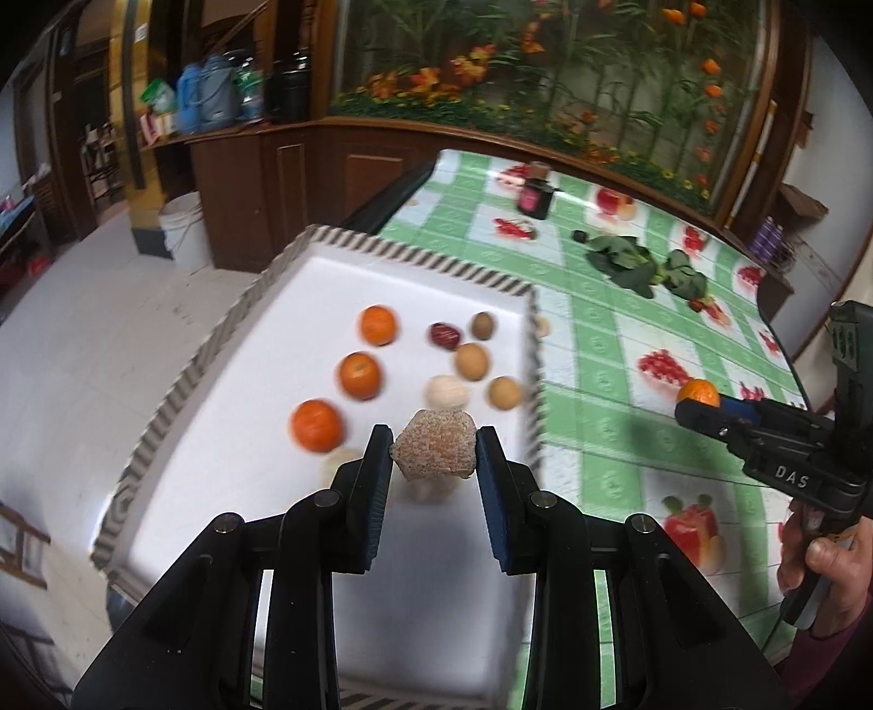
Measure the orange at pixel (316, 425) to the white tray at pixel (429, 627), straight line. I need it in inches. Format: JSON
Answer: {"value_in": 5.2}
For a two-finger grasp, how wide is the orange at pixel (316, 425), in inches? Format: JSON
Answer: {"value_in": 1.3}
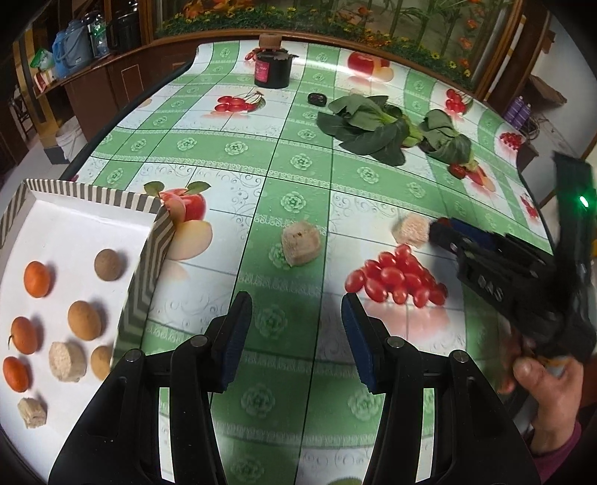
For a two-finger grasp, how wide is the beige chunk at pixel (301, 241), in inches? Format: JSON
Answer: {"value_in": 1.0}
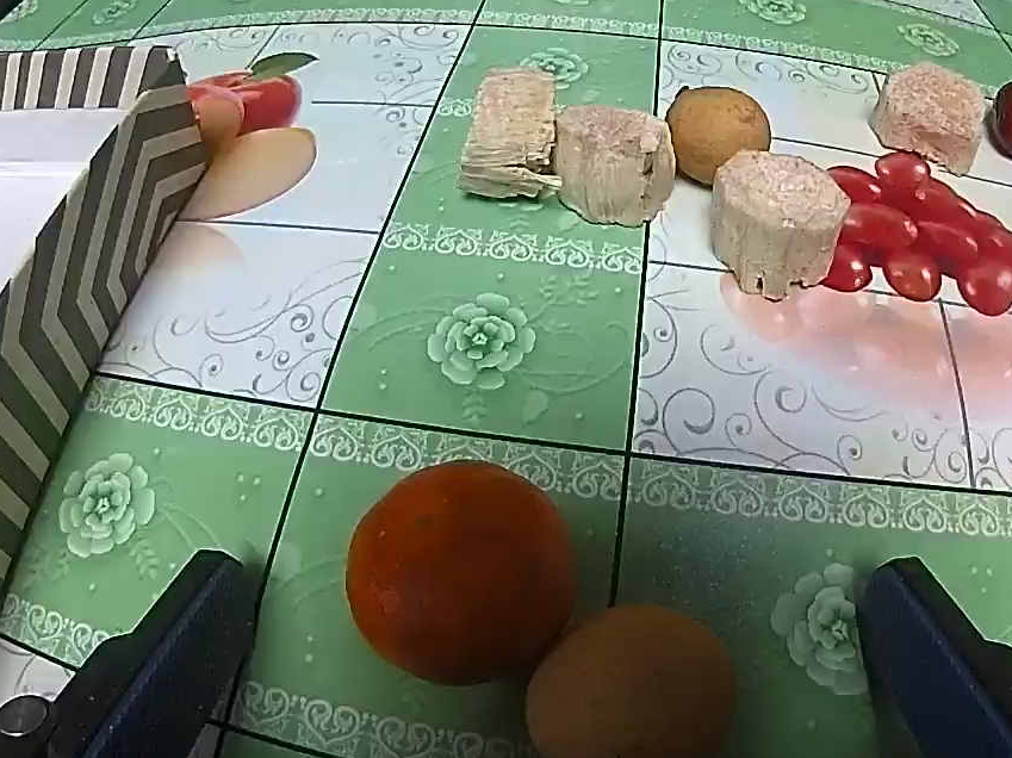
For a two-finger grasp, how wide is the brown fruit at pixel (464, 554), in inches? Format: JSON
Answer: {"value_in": 1.3}
